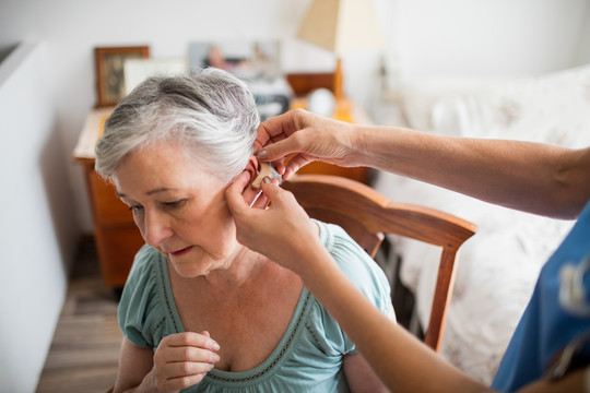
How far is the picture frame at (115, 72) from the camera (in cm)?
235.2
